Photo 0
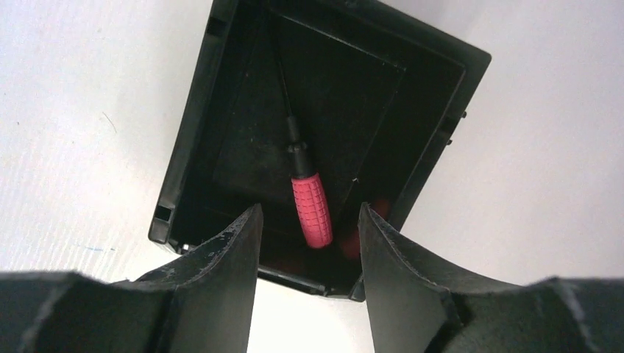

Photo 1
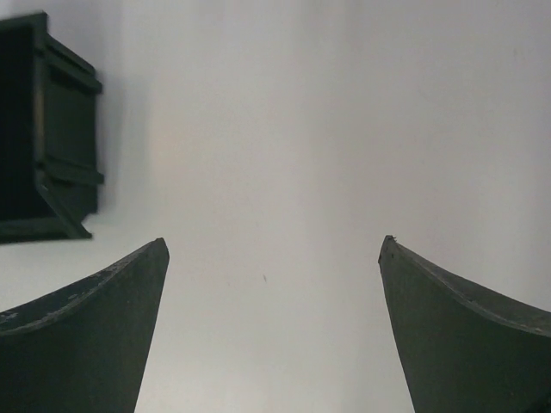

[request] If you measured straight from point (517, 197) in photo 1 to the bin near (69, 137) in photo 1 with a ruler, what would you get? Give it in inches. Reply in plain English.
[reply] 14.5in
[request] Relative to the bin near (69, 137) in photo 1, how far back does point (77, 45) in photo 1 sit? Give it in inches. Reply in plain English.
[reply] Something like 2.1in.
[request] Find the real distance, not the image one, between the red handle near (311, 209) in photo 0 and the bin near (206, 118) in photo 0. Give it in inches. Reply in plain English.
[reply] Around 3.7in, point to point.
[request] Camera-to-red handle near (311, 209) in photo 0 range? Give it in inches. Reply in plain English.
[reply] Its depth is about 8.4in.
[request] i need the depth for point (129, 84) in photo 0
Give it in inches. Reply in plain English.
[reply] Point (129, 84) in photo 0 sits about 8.0in away.
